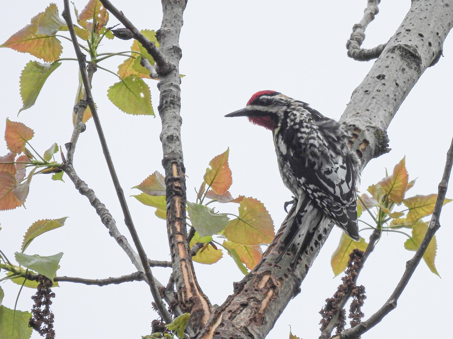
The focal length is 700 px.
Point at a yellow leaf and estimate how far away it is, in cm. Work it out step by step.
Pixel: (417, 242)
Endpoints: (414, 224), (439, 276)
Apparent size = √((439 − 414)² + (276 − 224)²) = 58 px
Physical size ≈ 4.5 cm
Depth = focal length × physical size ÷ apparent size = 700 × 4.5 ÷ 58 = 54.3 cm
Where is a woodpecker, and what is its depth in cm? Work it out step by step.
Pixel: (309, 166)
Endpoints: (281, 93), (357, 241)
Apparent size = √((357 − 281)² + (241 − 93)²) = 166 px
Physical size ≈ 16.2 cm
Depth = focal length × physical size ÷ apparent size = 700 × 16.2 ÷ 166 = 68.3 cm
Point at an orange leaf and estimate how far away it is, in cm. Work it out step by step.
Pixel: (251, 224)
Endpoints: (235, 242), (265, 208)
Apparent size = √((265 − 235)² + (242 − 208)²) = 45 px
Physical size ≈ 3.4 cm
Depth = focal length × physical size ÷ apparent size = 700 × 3.4 ÷ 45 = 52.9 cm
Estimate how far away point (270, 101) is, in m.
0.795
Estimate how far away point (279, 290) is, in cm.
48.4
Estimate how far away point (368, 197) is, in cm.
55.9
